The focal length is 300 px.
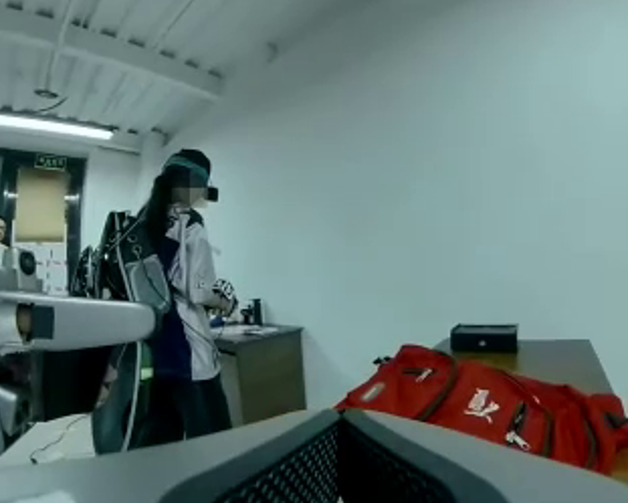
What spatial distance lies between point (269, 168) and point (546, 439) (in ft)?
6.897

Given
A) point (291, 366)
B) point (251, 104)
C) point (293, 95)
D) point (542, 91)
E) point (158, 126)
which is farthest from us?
point (158, 126)

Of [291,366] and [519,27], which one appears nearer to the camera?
[519,27]

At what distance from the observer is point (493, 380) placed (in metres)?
0.475

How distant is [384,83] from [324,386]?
1763 millimetres

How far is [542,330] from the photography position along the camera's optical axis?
3.194 ft

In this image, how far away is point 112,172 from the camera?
3.626 meters

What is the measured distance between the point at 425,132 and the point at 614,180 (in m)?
0.844

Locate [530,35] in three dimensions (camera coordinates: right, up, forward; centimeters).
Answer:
(91.7, 97.4, 99.7)

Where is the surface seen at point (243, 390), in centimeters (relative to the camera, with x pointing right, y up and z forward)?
(-39.6, -75.4, 156.2)

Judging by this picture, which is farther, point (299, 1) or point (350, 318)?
point (299, 1)

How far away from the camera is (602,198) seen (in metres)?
0.838

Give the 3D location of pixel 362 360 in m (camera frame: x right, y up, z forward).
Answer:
(0.254, -0.584, 1.554)

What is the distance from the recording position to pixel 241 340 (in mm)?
1618

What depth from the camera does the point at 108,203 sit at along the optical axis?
3585 millimetres

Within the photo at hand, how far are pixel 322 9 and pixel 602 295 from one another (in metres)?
2.387

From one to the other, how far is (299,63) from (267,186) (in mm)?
907

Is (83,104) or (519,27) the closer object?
(519,27)

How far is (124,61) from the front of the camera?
2036 mm

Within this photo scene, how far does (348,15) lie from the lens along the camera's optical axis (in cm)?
171.8

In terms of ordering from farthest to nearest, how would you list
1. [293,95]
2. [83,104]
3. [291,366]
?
[83,104], [293,95], [291,366]

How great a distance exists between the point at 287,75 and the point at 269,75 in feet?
0.767

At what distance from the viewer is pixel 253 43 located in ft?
7.407
